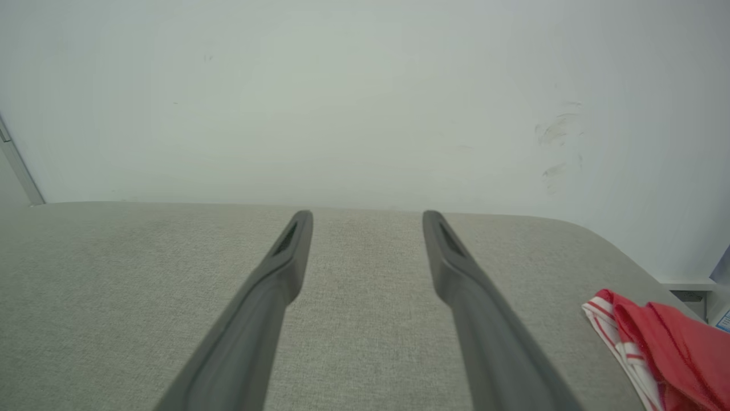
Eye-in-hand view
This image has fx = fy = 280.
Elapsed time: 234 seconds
> Could you estimate how far pixel (x=596, y=184) is from the camera? Report lengths in centimetres.
61.0 centimeters
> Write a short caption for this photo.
A gripper above a nearly bare grey surface with some folded fabric off to one side.
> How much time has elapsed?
234 seconds
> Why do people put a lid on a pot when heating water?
A lid keeps the heat in, so the water boils sooner.
> the depth at the point near (x=662, y=349)? Report lengths in centimetres.
19.1 centimeters
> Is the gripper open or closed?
The gripper is open.
> What's the camera depth reading for pixel (x=674, y=231)? Report lengths in centimetres.
63.6 centimeters
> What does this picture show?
A gripper's two grey fingers reach over a plain grey surface in front of a scuffed white wall or panel, with a red and white cloth at the lower right.
